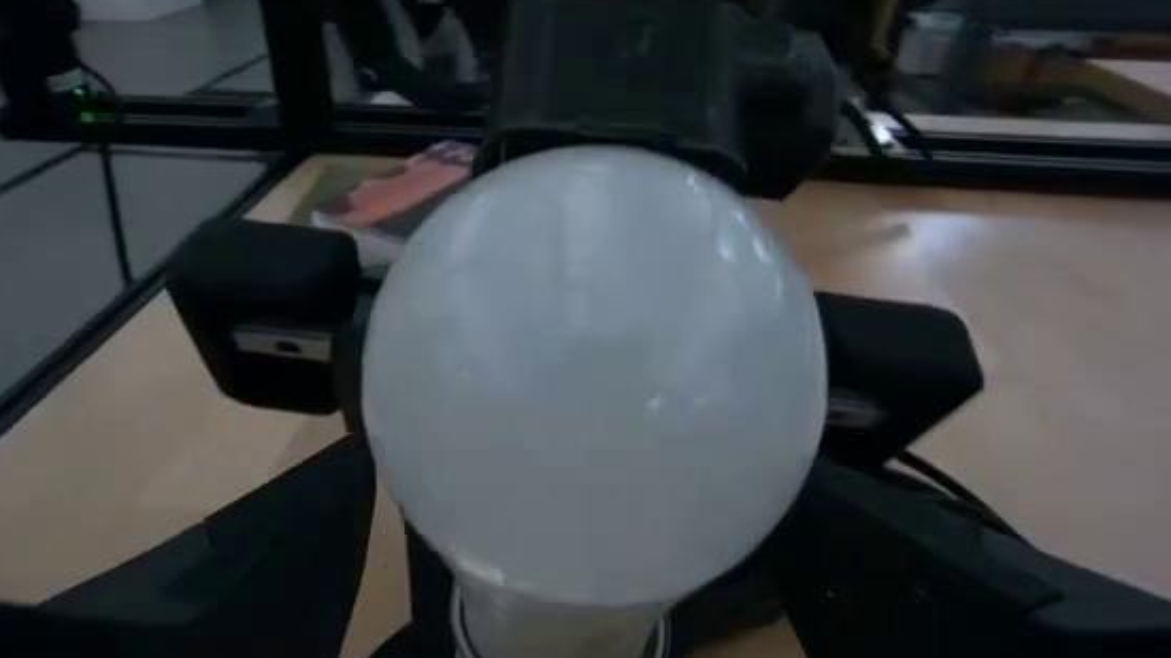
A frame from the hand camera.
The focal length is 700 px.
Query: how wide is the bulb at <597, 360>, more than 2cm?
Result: yes
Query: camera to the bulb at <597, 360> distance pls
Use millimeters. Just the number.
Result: 67
